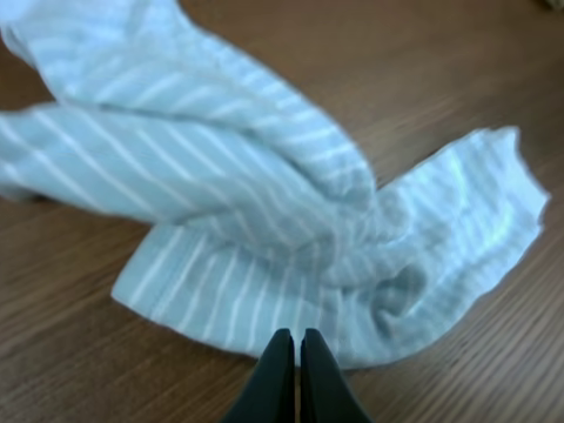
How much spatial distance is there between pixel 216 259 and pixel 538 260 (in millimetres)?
226

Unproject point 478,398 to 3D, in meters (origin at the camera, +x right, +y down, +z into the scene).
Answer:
(0.111, 0.106, 0.208)

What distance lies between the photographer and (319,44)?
0.232 metres

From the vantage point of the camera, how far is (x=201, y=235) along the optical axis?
0.163m

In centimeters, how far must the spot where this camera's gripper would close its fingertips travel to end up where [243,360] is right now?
8.2

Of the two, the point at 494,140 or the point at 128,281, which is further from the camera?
the point at 494,140

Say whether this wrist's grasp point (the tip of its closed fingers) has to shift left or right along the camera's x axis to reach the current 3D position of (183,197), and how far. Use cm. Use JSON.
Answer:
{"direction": "left", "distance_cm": 3.9}

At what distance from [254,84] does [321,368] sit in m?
0.135

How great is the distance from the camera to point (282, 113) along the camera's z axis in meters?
0.166

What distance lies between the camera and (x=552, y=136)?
29.9 centimetres

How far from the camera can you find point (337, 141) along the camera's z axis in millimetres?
176

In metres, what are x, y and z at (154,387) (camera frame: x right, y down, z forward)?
(-0.050, 0.070, 0.153)

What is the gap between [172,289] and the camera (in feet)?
0.510

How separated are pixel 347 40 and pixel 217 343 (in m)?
0.195

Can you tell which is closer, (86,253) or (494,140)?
(86,253)

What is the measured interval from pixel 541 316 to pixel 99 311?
0.262m

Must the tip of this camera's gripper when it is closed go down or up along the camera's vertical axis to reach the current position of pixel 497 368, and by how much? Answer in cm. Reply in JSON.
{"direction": "down", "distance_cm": 5.9}

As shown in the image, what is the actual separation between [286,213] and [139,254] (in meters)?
0.062

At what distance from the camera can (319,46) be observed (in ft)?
0.758

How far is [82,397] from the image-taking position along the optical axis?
14.4cm

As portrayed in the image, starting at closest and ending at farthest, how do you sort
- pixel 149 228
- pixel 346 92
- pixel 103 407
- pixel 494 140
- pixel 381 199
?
1. pixel 103 407
2. pixel 149 228
3. pixel 381 199
4. pixel 346 92
5. pixel 494 140

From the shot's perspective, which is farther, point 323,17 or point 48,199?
point 323,17

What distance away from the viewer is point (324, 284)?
0.582 feet

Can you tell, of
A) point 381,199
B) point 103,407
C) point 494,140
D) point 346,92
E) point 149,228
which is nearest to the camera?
point 103,407

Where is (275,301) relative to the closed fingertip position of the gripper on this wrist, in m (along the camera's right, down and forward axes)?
(-0.007, 0.006, 0.077)

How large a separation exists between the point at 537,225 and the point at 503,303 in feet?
0.206

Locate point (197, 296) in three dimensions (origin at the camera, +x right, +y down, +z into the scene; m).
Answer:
(-0.034, 0.035, 0.159)
